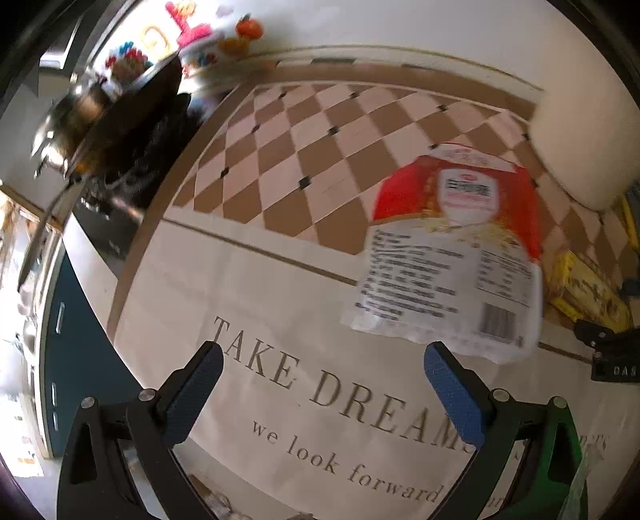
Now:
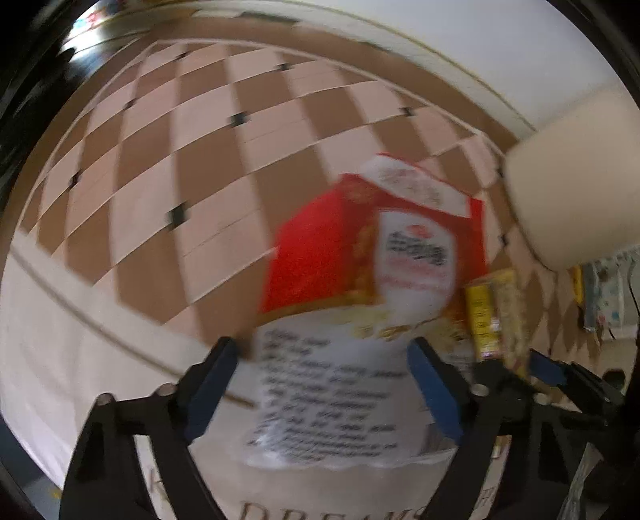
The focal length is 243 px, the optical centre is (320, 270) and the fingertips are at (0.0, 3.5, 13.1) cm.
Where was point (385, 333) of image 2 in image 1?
[445, 229]
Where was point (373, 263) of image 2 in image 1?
[436, 195]
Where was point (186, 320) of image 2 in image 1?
[309, 232]
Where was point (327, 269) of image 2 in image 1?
[408, 198]
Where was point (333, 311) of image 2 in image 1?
[413, 220]
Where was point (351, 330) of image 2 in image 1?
[424, 229]
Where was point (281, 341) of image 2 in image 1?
[382, 236]
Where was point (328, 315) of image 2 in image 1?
[409, 222]
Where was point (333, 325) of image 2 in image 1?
[413, 227]
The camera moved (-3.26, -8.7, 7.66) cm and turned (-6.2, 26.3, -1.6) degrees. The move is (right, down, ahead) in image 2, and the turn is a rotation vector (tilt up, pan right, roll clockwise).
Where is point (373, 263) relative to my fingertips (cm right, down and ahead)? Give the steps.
Match in image 1: (436, 195)
Lens distortion: too large to triangulate
Depth ~ 12.9 cm
Right of the camera = (x - centre x) * depth / focal length = (373 - 320) * 12.9 / 243 = 2.8 cm
Down from the camera = (y - centre y) * depth / focal length = (263 - 270) * 12.9 / 243 = -0.4 cm
From the fingertips = (right, down, depth) - fingertips = (2.8, -0.4, 12.9) - (0.0, 3.5, 13.1) = (2.8, -3.9, -0.2) cm
Would the fingertips close on that exact spot? no
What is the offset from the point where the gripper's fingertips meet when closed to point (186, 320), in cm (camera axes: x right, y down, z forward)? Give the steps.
Match in image 1: (309, 232)
Lens distortion: significant, but it mostly cancels in the depth
Without the rotation = (309, 232) rotated by (6.2, -26.3, 1.6) degrees = (186, 194)
Disparity in y = 194 - 320 = -126 px
Pixels from centre = 194 - 270 = -76 px
Depth = (focal length * move down - pixels from centre * move ahead) / disparity = (243 * (-8.7) - (-76) * 7.66) / (-126) = (-2114.1 - (-582.16)) / (-126) = -1531.94 / (-126) = 12.2 cm
Right of the camera ~ -7.7 cm
Down from the camera ~ 2.8 cm
From the fingertips = (right, down, depth) - fingertips = (-7.7, 2.8, 12.2) - (0.0, 3.5, 13.1) = (-7.7, -0.7, -0.9) cm
Would the fingertips close on that exact spot? no
